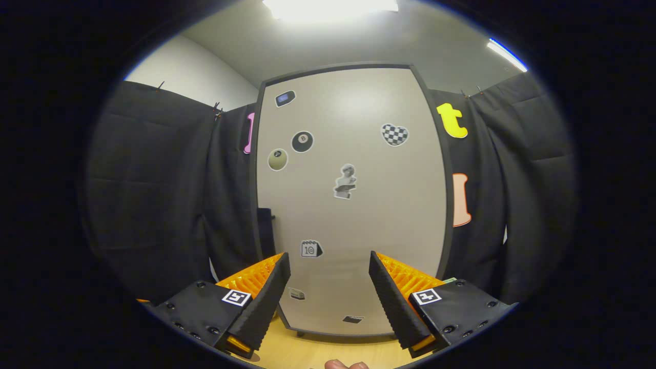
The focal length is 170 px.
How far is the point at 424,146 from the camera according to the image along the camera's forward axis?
244 mm

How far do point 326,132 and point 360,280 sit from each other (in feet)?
1.07

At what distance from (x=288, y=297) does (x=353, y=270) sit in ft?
0.63

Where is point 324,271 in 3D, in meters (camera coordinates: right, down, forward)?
(-0.009, 0.187, 0.287)

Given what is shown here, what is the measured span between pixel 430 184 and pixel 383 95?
21.1 cm

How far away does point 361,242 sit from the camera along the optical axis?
27.1cm

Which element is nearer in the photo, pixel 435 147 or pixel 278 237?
pixel 435 147

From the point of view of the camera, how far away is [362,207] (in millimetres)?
272

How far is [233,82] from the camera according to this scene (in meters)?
1.78

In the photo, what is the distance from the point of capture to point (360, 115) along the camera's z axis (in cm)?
27.3

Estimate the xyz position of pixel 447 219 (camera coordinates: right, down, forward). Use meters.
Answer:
(0.209, 0.061, 0.230)

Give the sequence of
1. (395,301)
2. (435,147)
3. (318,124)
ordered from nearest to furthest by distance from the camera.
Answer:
(395,301) < (435,147) < (318,124)

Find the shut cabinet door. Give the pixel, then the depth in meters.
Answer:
(353, 205), 0.275 meters

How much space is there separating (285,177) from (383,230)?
0.21m

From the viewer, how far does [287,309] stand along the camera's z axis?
307 mm

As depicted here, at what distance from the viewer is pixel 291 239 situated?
301 mm

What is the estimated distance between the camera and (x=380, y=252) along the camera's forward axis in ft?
0.86

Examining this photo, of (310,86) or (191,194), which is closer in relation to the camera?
(310,86)
